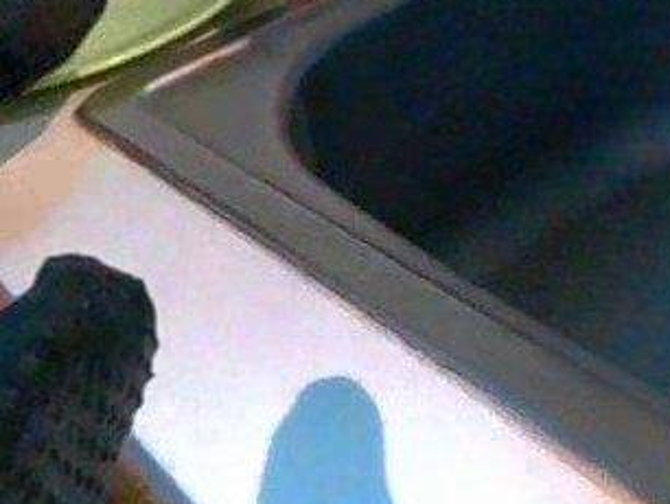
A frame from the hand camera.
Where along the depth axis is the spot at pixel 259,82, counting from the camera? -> 361 millimeters
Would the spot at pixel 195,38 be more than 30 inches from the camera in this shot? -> No
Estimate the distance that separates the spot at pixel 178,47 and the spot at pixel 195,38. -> 10 millimeters
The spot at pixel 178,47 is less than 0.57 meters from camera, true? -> Yes
